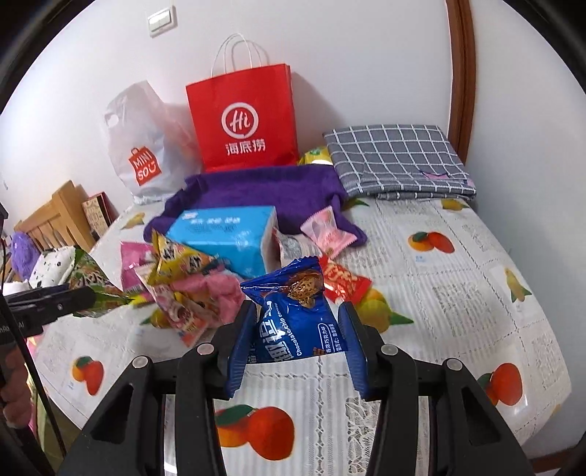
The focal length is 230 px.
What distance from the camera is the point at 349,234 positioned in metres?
0.30

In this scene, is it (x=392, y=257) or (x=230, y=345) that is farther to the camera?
(x=392, y=257)

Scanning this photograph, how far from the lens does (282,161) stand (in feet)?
1.61

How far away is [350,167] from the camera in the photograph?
1.413ft

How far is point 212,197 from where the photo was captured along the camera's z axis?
1.552 feet

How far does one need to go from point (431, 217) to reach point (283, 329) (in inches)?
14.81

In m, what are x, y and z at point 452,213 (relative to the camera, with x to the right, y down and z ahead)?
(0.306, -0.070, 0.365)

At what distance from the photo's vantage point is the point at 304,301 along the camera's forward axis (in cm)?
10.9

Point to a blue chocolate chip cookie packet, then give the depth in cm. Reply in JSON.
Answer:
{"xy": [293, 311], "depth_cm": 10.4}

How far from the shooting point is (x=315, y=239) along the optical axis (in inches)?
12.59

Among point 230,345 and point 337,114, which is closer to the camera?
point 230,345

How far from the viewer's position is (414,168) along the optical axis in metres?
0.44

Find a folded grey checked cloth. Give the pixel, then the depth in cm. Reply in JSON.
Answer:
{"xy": [396, 161], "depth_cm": 45.6}

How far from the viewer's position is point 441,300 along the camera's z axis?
229 mm

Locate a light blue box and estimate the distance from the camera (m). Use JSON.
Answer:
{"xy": [231, 234], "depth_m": 0.266}

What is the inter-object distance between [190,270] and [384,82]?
605mm

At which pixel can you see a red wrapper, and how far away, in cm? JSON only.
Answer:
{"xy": [342, 282], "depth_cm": 24.5}

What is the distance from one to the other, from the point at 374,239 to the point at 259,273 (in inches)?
6.97

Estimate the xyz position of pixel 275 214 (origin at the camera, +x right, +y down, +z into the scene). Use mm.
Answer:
(-31, -49, 312)

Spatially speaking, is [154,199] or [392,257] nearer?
[392,257]

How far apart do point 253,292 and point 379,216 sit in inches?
12.21
